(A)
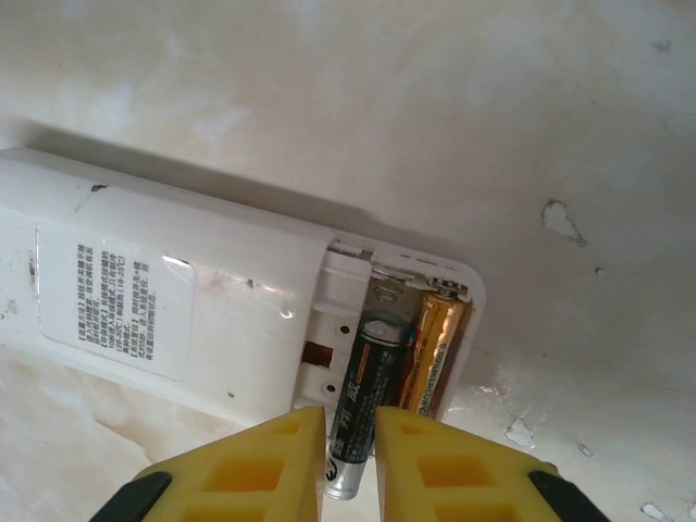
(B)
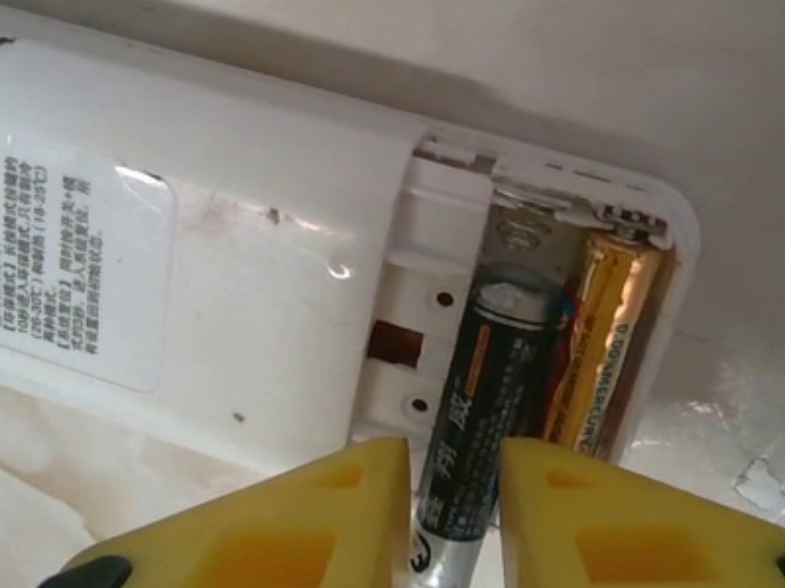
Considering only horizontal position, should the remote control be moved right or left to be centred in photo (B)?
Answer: right
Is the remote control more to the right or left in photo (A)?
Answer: left
